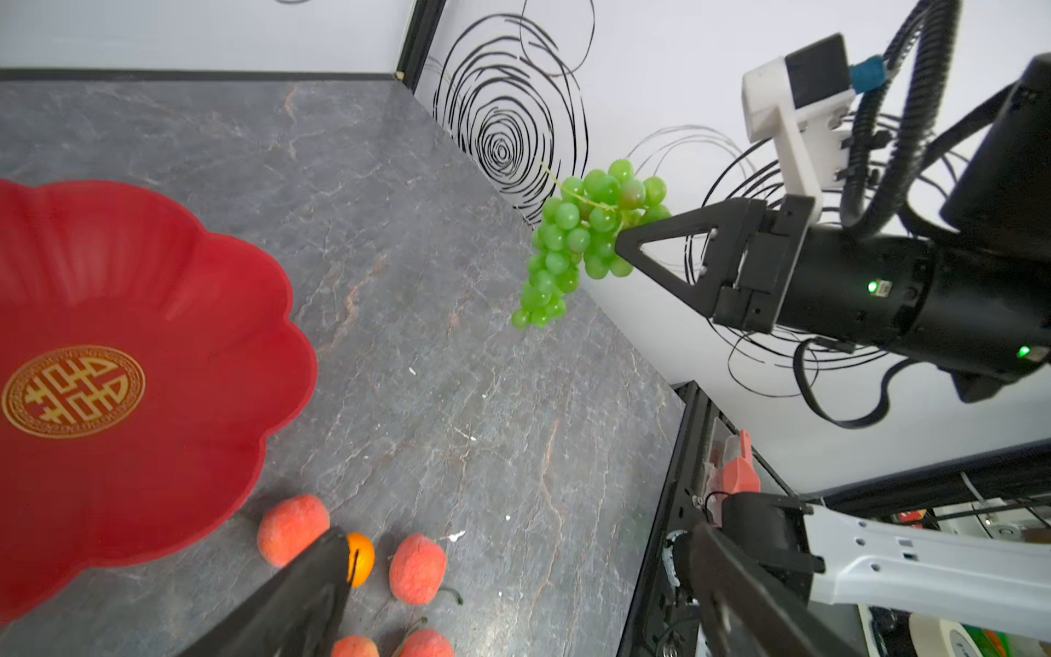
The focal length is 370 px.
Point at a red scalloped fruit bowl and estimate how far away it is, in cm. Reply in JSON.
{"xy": [159, 361], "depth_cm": 26.6}
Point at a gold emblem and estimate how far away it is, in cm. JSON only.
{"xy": [93, 391], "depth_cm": 24.1}
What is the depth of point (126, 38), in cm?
37.2
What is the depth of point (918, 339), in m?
0.182
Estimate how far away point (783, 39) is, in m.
0.425
